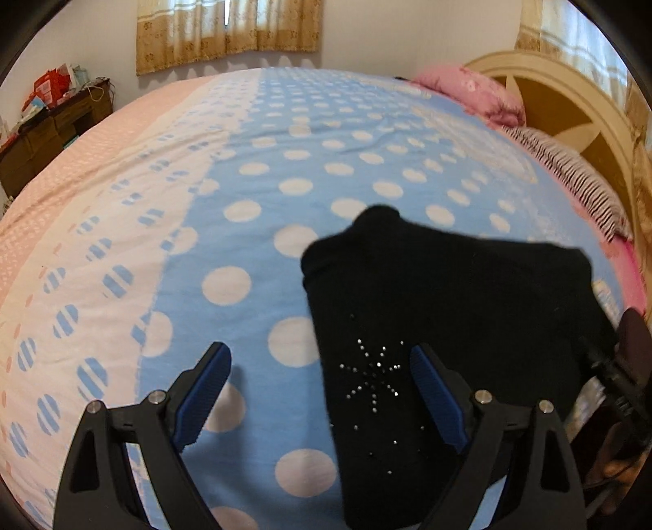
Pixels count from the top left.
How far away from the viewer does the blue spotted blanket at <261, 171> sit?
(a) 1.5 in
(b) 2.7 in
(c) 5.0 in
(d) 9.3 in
(d) 9.3 in
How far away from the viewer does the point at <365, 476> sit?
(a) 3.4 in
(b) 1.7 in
(a) 3.4 in
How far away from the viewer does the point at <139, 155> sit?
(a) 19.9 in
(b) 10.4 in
(b) 10.4 in
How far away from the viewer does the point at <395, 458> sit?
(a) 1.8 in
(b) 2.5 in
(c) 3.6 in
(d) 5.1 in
(c) 3.6 in
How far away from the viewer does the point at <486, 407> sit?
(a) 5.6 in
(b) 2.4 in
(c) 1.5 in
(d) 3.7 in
(b) 2.4 in
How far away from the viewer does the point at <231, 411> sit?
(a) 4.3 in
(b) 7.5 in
(a) 4.3 in
